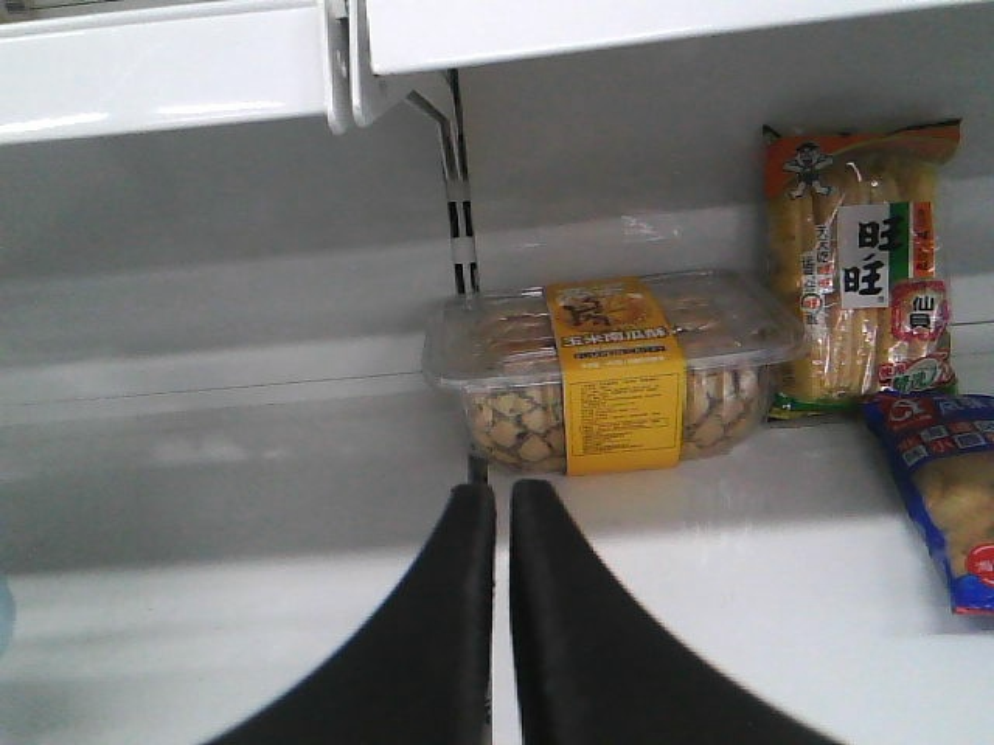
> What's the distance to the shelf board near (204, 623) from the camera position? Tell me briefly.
Close to 42.0 cm.
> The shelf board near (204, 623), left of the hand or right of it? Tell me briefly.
left
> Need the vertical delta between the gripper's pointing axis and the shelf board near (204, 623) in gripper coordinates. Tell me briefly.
Roughly 22.0 cm down.
